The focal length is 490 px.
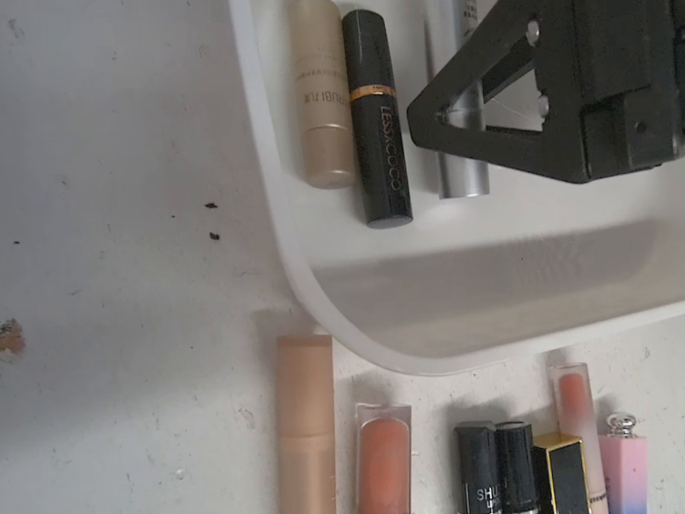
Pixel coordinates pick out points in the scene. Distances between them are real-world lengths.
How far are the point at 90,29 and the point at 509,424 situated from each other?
8.93 inches

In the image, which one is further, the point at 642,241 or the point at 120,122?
the point at 642,241

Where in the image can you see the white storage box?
(453,358)

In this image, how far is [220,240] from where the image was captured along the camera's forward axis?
0.21 m

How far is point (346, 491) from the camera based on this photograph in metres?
0.20

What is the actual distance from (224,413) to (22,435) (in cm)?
6.2

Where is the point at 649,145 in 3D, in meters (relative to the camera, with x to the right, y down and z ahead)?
(0.094, -0.032, 0.139)

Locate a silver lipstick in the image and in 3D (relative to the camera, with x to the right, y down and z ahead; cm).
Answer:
(442, 33), at (4.8, -9.3, 23.0)

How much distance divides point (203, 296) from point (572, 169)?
14.4cm

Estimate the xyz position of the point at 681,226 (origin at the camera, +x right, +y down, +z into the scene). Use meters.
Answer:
(0.207, -0.019, 0.268)

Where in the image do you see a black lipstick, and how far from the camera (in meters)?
(375, 116), 0.218 meters

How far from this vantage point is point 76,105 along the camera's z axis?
0.673ft

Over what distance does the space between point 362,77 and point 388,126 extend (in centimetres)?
2.2

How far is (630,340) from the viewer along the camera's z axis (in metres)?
0.26

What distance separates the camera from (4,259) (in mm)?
191

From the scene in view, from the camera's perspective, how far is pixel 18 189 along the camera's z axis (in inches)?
7.70

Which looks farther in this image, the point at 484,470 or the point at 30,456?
the point at 484,470

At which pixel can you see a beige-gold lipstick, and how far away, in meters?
(319, 94), 0.220 meters

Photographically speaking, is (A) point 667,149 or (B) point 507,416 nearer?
(A) point 667,149

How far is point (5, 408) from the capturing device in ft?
0.60

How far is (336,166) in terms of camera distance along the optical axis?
0.712 ft
